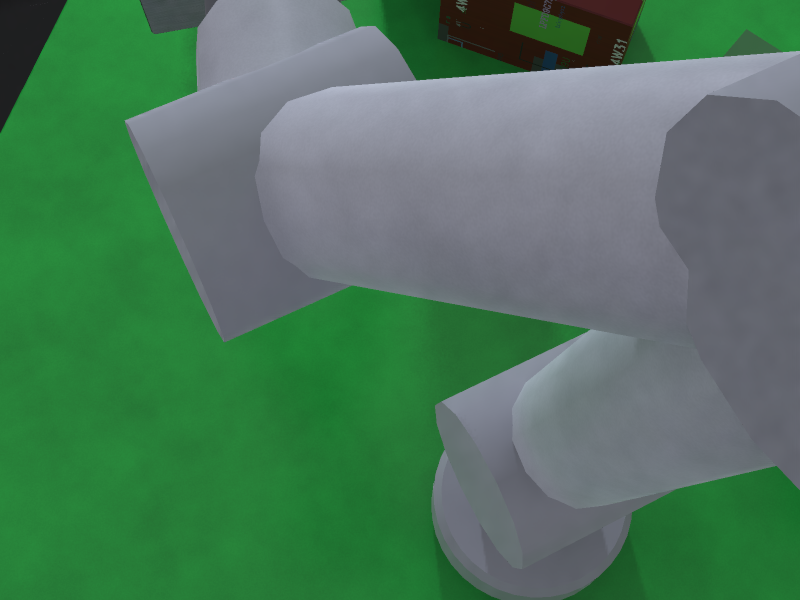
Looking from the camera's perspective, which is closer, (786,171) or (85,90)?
(786,171)

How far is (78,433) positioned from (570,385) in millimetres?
364

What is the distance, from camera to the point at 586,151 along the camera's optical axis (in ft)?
0.760

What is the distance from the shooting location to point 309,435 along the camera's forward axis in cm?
63.8

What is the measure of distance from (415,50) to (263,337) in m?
0.226

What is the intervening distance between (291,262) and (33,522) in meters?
0.342

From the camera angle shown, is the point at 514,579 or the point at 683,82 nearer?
the point at 683,82

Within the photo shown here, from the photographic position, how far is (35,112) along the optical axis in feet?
2.359

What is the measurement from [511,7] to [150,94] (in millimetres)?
240

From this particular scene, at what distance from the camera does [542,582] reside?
1.884ft

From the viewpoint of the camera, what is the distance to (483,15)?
0.706m

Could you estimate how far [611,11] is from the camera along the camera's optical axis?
0.664 meters

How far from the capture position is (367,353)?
2.161 ft

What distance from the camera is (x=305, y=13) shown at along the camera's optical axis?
393 mm

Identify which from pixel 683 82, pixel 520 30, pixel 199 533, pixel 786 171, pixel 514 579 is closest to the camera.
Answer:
pixel 786 171

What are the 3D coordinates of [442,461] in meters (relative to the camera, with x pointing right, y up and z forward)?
(0.023, -0.087, 0.601)

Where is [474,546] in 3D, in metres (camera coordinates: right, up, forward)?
(0.039, -0.129, 0.581)

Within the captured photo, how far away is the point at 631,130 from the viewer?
22.3 centimetres

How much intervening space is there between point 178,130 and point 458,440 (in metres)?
0.205

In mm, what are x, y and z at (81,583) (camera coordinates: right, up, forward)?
(-173, -154, 603)

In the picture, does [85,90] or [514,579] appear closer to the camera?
[514,579]

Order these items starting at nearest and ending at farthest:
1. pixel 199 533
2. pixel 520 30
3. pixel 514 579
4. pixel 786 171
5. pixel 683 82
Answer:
pixel 786 171, pixel 683 82, pixel 514 579, pixel 199 533, pixel 520 30

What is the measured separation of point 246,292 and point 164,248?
346 mm
